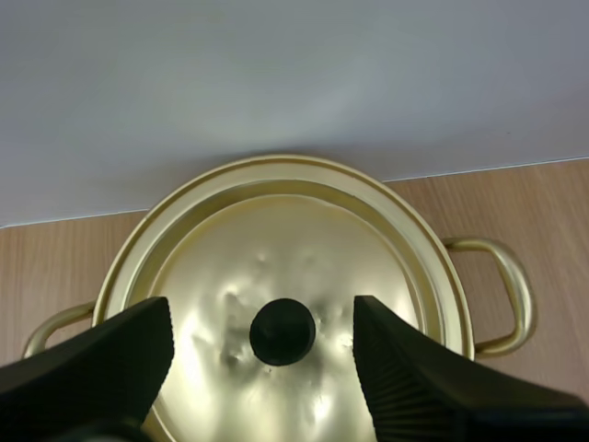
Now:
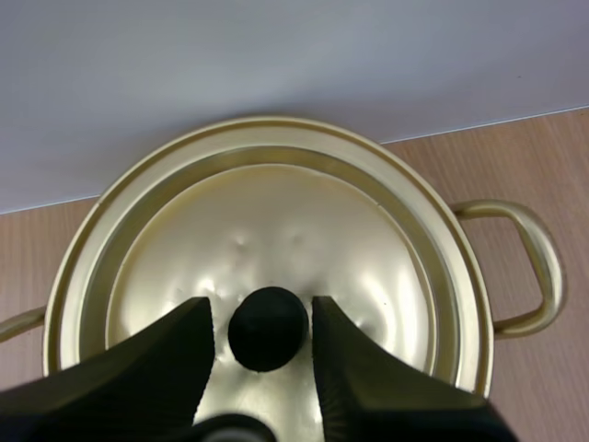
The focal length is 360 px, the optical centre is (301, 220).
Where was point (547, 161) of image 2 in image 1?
[537, 205]
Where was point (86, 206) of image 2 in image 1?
[123, 220]
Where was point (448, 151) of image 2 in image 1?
[448, 191]
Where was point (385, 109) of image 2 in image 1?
[391, 152]
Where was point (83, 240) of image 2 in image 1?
[129, 248]
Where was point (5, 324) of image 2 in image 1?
[61, 314]
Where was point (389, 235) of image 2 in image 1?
[388, 261]
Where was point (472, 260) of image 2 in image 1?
[458, 287]
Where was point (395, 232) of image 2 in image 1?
[393, 259]
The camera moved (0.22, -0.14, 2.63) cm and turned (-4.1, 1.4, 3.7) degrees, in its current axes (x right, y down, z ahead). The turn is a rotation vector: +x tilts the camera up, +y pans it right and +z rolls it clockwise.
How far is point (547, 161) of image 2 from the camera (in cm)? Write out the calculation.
Same point in image 1: (537, 205)
Lens distortion: small
Corrected for the turn = (537, 205) rotated by (4.1, -1.4, -3.7) degrees = (524, 165)
Disparity in x = 524 - 547 = -23 px
Pixels from centre = 524 - 301 = 223 px
Depth = (focal length * move right - pixels from centre * move ahead) / disparity = (360 * 0.22 - 223 * 2.63) / (-23) = (79.2 - 586.49) / (-23) = -507.29 / (-23) = 22.1 cm
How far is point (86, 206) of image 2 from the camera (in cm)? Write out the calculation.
Same point in image 1: (123, 220)
Lens distortion: small
Corrected for the turn = (123, 220) rotated by (4.1, -1.4, -3.7) degrees = (111, 206)
Disparity in x = 111 - 86 = 25 px
Pixels from centre = 111 - 301 = -190 px
Depth = (focal length * move right - pixels from centre * move ahead) / disparity = (360 * 0.22 - (-190) * 2.63) / 25 = (79.2 - (-499.7)) / 25 = 578.9 / 25 = 23.2 cm
